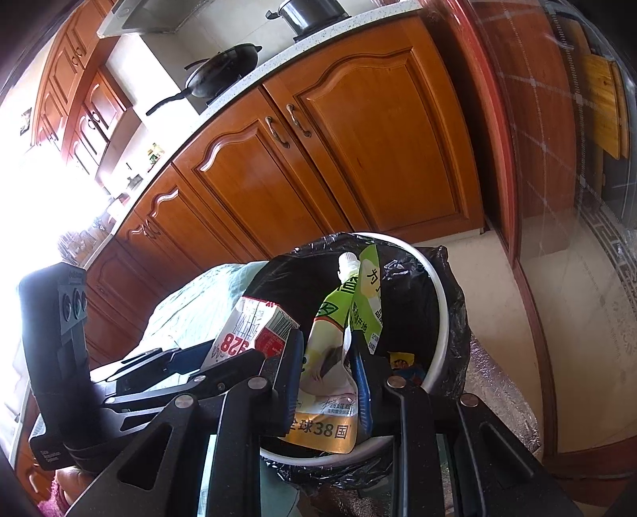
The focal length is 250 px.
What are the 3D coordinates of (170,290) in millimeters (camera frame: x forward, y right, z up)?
(1439, -1041, -118)

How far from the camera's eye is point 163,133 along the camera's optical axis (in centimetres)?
90.8

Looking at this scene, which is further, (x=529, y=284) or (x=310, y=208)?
(x=310, y=208)

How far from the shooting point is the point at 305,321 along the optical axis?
26.9 cm

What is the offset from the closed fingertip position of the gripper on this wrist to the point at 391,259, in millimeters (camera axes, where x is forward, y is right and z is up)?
(85, 60, 49)

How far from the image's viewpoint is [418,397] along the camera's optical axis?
2.62 inches

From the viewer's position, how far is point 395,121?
0.53 metres

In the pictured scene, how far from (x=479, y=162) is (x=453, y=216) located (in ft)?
0.67

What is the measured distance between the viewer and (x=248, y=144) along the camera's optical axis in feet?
2.12

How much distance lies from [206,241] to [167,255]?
0.37 meters

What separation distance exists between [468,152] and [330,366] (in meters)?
0.70

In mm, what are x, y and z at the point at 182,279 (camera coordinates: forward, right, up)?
(1305, -850, -39)

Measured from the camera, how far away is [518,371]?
0.43m

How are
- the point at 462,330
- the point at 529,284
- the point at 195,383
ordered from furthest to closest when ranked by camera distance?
the point at 529,284 > the point at 462,330 > the point at 195,383

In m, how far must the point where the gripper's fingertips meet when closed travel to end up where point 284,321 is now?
0.05

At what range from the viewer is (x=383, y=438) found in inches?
4.05

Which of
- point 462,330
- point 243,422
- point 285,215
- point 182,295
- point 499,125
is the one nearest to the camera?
point 243,422

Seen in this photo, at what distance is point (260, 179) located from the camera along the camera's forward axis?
0.74m

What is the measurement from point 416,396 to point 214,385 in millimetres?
106

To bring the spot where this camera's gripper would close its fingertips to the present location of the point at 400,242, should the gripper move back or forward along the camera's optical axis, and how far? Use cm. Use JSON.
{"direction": "forward", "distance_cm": 5.9}

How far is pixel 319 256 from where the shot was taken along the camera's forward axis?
239mm

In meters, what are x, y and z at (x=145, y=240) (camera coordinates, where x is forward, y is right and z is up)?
(1.104, -1.000, 0.183)

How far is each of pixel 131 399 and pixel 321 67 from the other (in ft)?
2.26

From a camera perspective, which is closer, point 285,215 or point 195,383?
point 195,383

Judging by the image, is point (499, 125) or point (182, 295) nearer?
point (499, 125)

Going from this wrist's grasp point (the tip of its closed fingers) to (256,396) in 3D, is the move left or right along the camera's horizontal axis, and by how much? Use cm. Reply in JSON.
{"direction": "left", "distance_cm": 2.3}

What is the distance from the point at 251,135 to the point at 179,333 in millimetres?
577
